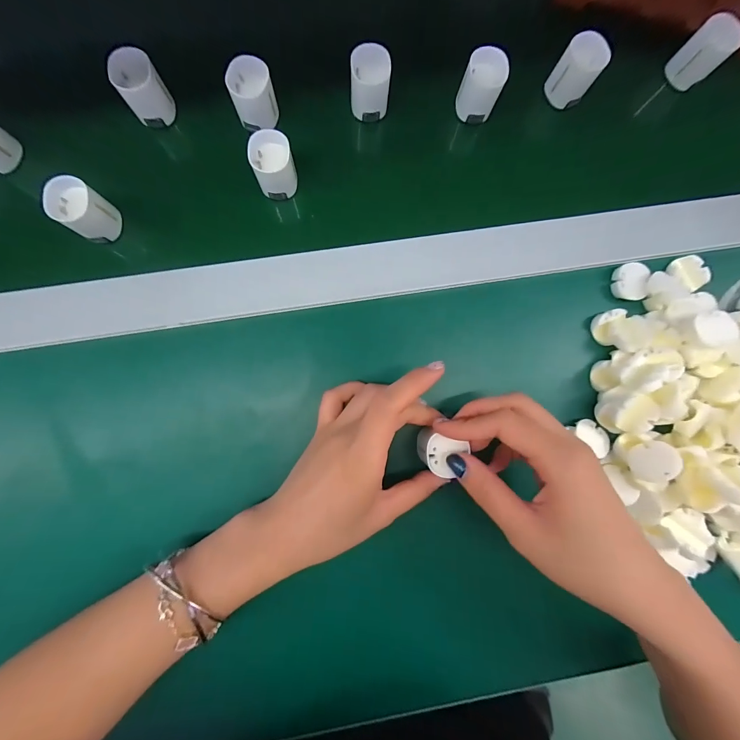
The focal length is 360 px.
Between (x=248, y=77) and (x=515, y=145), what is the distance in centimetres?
23.4

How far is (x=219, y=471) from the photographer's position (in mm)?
255

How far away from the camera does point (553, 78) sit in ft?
0.92

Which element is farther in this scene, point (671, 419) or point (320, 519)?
point (671, 419)

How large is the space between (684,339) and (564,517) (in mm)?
163

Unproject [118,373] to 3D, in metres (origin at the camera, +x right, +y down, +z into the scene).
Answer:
(-0.179, 0.002, 0.253)

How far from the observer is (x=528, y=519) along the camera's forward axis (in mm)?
189

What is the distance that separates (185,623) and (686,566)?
336 mm

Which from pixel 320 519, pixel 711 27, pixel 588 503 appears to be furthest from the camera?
pixel 711 27

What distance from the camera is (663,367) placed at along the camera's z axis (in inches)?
9.26

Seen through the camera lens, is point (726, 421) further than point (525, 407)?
Yes

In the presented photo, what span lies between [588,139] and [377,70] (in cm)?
20.8

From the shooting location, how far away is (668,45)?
0.29 m

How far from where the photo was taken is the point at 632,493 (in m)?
0.25

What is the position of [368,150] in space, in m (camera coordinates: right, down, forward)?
(-0.003, -0.428, 0.694)

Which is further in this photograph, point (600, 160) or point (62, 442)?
point (600, 160)

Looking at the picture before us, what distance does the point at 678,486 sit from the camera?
244 millimetres

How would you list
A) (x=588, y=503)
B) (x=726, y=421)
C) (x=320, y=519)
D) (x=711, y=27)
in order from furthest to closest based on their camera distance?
1. (x=711, y=27)
2. (x=726, y=421)
3. (x=320, y=519)
4. (x=588, y=503)

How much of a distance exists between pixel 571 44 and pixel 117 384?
16.06 inches

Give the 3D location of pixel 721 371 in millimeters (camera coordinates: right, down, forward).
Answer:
(247, 1, 249)

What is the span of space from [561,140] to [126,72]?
354 mm

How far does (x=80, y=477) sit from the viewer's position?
0.844ft

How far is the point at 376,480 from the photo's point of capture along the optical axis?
0.20 m
